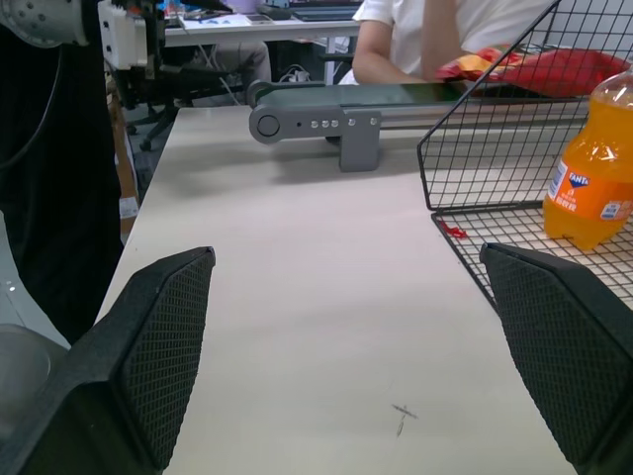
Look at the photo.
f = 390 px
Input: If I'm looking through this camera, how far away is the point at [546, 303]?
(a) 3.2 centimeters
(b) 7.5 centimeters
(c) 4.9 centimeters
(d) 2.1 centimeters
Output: b
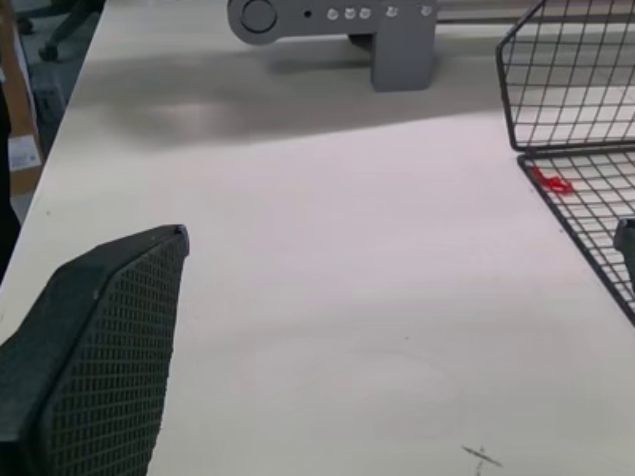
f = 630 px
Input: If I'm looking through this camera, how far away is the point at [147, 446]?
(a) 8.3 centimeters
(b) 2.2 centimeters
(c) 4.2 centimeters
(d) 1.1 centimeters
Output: a
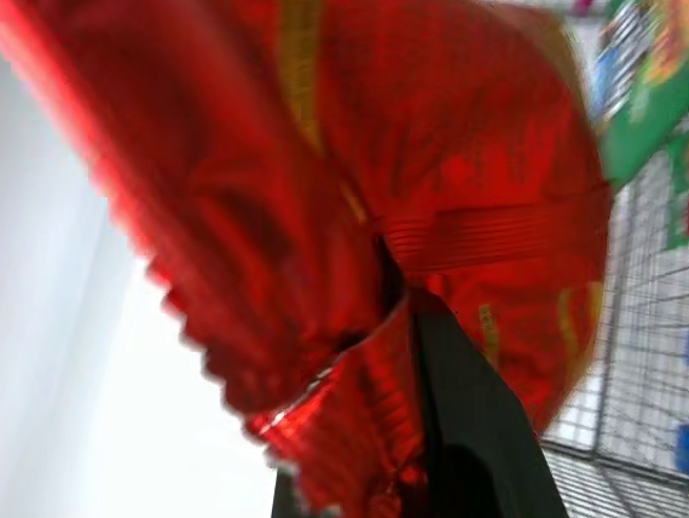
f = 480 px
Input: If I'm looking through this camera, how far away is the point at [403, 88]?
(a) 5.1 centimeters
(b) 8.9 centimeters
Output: b
